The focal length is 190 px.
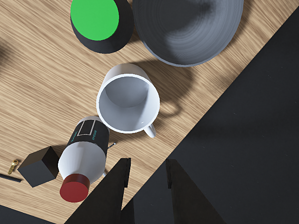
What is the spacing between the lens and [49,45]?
278 millimetres

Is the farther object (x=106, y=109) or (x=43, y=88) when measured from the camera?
(x=43, y=88)

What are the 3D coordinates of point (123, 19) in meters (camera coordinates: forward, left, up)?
(0.149, 0.021, 0.074)

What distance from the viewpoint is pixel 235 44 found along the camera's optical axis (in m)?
0.315

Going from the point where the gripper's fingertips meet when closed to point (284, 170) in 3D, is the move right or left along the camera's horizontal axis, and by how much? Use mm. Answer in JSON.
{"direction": "right", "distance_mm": 950}

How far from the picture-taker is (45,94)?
304mm

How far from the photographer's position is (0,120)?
31.0 cm

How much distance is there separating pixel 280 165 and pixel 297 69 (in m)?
0.658

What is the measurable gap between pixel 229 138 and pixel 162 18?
1029 millimetres

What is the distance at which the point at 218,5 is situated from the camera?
0.895 feet

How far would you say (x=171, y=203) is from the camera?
1.285 metres

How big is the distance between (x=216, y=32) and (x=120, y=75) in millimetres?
167

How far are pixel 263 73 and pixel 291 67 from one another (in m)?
0.162

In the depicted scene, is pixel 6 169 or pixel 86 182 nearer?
pixel 86 182

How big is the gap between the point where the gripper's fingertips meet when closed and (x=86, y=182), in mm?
92

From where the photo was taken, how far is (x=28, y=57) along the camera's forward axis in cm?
28.0

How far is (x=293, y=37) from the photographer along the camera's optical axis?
959 mm

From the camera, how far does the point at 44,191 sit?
37.4 centimetres

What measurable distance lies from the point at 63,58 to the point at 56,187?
0.255m

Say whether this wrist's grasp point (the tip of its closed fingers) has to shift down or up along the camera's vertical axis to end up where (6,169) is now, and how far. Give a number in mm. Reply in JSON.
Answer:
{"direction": "down", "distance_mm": 64}

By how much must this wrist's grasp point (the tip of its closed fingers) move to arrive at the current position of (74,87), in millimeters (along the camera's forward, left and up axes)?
(144, 122, 83)

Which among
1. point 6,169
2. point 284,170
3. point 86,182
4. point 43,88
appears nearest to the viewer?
point 86,182

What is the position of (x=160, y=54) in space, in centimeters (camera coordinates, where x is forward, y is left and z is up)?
(27.1, -1.6, 8.4)

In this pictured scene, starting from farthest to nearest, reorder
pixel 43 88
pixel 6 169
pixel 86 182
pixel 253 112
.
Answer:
pixel 253 112, pixel 6 169, pixel 43 88, pixel 86 182

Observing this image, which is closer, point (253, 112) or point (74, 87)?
point (74, 87)

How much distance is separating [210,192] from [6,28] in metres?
1.384

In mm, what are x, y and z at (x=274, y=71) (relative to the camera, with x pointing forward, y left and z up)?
(1017, -679, 220)
